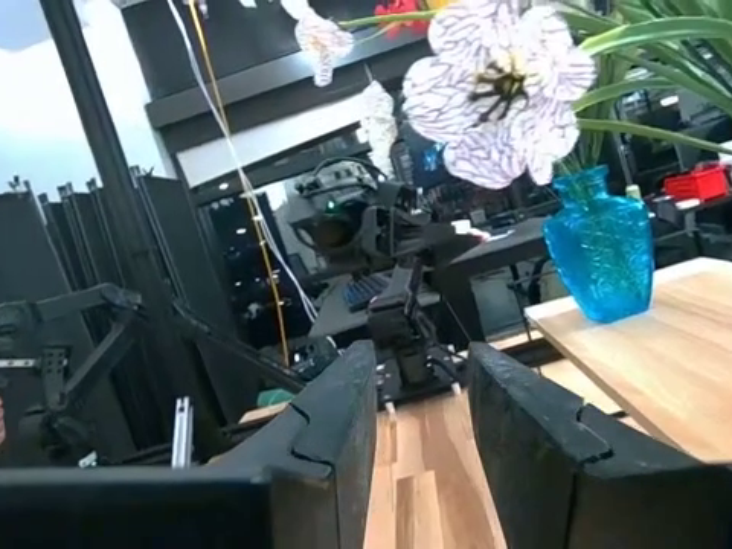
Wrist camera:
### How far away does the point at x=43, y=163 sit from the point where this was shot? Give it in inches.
97.4 in

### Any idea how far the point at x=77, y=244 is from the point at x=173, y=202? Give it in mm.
556 mm

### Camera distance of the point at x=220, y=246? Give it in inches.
138.8 in

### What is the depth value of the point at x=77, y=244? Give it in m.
2.484 m

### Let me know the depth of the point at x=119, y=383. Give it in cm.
254.1 cm

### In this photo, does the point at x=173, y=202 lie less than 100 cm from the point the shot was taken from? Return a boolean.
false

